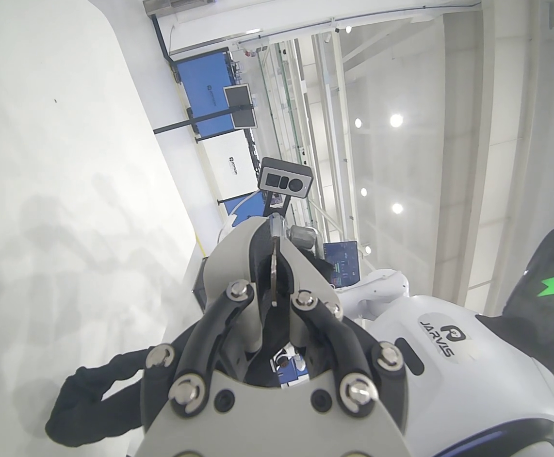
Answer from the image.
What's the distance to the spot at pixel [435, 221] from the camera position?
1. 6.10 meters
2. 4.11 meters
2
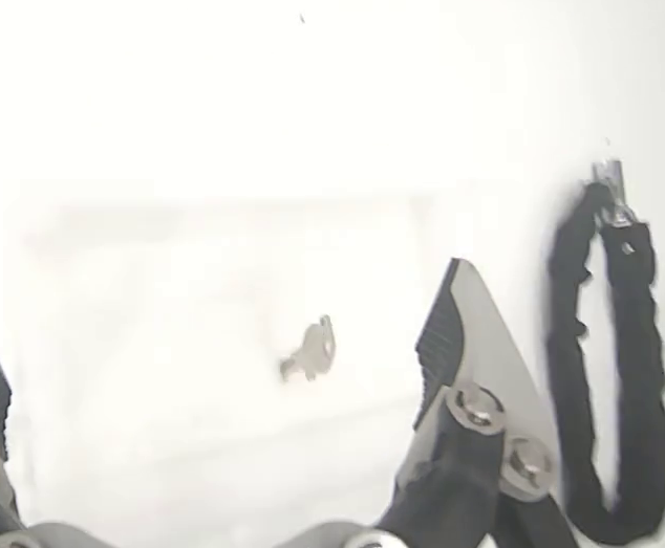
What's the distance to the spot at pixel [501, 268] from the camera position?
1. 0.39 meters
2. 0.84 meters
1
